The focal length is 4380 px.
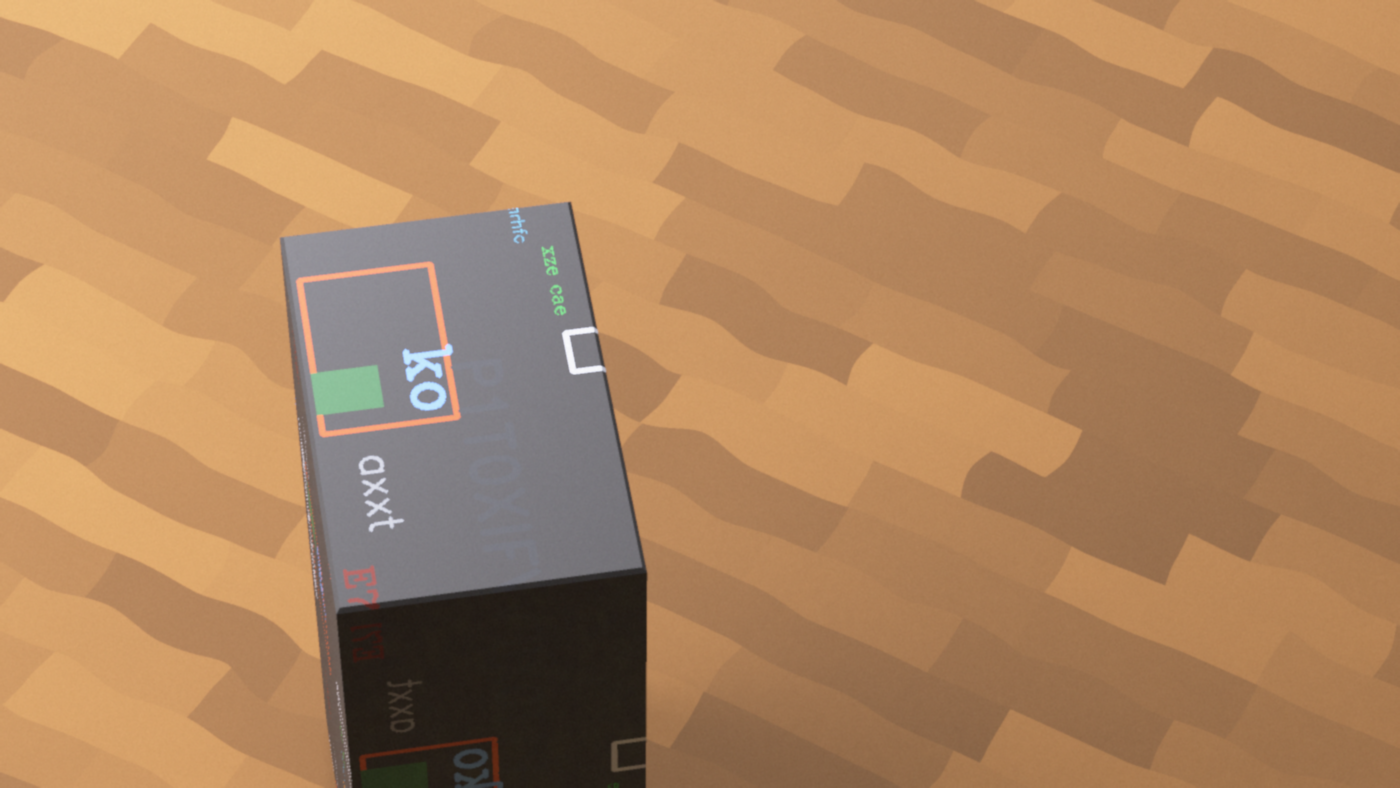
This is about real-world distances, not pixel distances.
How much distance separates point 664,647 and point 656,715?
0.019 meters

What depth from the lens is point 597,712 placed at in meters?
0.834

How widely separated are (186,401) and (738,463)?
0.132m

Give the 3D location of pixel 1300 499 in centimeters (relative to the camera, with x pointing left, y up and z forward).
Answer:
(-14.0, -2.5, 102.3)

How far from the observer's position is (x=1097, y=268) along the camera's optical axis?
3.496ft

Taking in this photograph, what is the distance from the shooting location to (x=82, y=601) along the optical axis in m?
1.001

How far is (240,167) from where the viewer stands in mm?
1082

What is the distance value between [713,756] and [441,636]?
0.598ft

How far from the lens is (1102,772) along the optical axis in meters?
0.975

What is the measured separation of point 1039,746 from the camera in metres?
0.980

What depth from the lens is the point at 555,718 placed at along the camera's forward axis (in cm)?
83.3

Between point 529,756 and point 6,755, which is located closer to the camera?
point 529,756

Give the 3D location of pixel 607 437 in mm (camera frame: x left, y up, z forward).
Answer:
(17, -8, 819)

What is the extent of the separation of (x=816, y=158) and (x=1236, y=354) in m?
0.117

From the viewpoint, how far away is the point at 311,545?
0.911 metres

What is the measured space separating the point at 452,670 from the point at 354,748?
0.095ft

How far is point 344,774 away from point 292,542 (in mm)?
137

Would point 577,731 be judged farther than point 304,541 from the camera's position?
No

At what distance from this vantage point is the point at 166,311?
1.053 metres

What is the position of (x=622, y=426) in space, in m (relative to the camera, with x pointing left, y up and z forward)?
(0.018, -0.008, 1.034)
